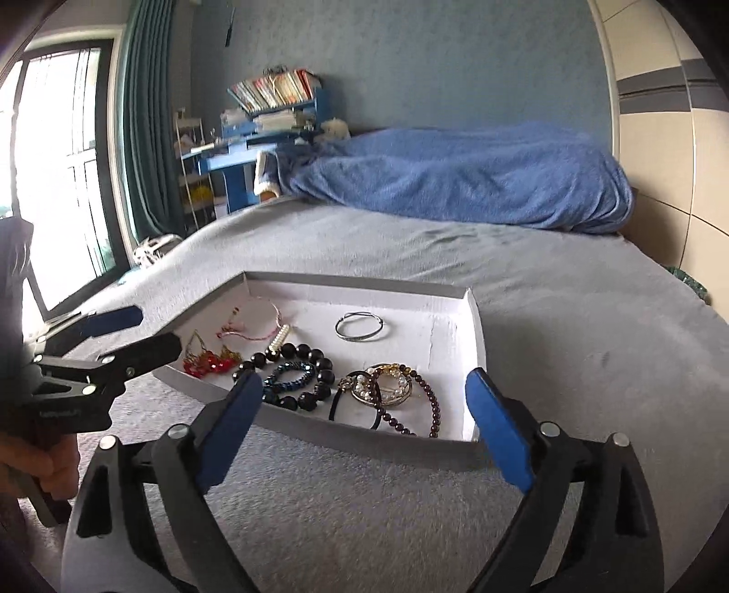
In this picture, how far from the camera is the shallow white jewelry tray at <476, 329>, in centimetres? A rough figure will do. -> 23 cm
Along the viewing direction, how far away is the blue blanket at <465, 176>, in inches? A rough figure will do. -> 31 in
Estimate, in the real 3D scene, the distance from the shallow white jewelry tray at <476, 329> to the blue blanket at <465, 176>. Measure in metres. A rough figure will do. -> 0.75 m
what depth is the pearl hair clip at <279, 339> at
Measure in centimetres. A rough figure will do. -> 28 cm
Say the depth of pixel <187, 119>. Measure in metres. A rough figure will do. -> 1.54 m
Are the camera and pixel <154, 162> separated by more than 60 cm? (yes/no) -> yes
